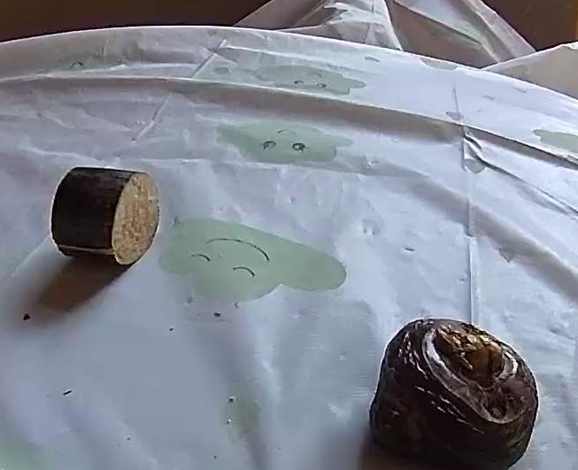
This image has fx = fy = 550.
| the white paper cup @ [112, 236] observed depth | Not found |
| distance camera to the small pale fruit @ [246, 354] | Not found |
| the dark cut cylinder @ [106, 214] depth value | 6.9 inches |
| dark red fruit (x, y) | Dark red fruit not visible |
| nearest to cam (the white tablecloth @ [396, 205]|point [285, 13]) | The white tablecloth @ [396, 205] |
